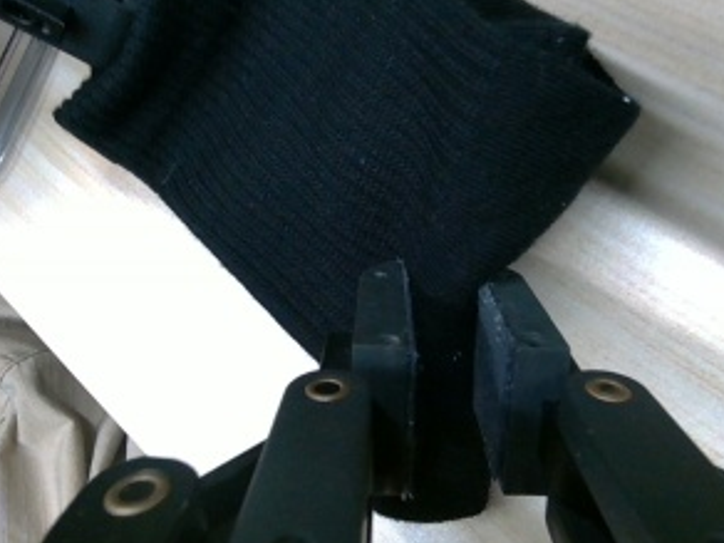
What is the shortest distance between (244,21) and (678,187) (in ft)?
0.297

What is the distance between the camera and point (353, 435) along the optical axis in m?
0.059

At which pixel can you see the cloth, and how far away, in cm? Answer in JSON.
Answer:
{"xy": [388, 112], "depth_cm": 9.2}

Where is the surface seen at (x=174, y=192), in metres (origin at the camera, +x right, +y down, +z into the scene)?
(-0.041, -0.017, 0.121)

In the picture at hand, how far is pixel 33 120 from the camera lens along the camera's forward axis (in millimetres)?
174

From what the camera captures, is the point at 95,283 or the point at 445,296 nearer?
the point at 445,296

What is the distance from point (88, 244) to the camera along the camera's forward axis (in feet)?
0.526

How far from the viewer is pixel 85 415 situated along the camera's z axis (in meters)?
0.218

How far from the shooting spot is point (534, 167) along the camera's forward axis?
0.082 m

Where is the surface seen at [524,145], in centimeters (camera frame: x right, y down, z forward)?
(2.5, -1.9, 8.1)

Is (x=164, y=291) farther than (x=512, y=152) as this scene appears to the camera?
Yes

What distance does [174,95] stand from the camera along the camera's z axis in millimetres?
115

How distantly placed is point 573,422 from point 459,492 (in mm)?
35

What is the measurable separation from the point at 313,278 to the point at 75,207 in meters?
0.101

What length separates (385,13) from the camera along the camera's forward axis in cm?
9.0

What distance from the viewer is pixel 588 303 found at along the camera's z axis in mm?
106

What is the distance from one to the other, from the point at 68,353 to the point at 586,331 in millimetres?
140

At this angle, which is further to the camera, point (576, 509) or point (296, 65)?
point (296, 65)
